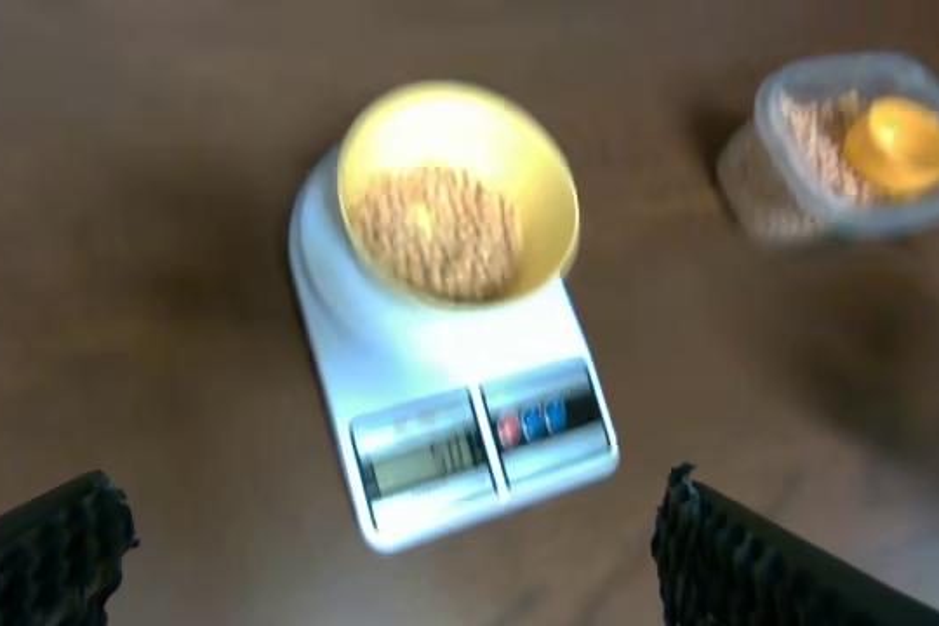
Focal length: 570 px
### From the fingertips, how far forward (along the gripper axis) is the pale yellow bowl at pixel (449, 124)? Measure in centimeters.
The fingertips would draw even with the pale yellow bowl at pixel (449, 124) after a forward move of 23.8 cm.

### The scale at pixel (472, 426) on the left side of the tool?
nope

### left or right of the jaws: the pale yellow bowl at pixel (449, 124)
With the gripper as reference, the pale yellow bowl at pixel (449, 124) sits to the right.

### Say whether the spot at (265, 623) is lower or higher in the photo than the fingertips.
In the photo, the spot at (265, 623) appears lower than the fingertips.

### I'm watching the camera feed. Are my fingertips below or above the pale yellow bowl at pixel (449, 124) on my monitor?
The fingertips appear below the pale yellow bowl at pixel (449, 124) in the camera image.

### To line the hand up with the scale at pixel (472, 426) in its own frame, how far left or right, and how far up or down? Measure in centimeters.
The in-plane displacement from the gripper axis to the scale at pixel (472, 426) amounts to 3.9 cm right and 11.1 cm down.

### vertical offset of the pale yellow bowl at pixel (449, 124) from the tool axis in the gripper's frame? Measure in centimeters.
The up/down offset of the pale yellow bowl at pixel (449, 124) from the tool axis, in the gripper's frame, is 3.1 cm up.

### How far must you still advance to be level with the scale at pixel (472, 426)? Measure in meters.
Projected onto the approach axis, the distance from the fingertips to the scale at pixel (472, 426) comes to 0.169 m.

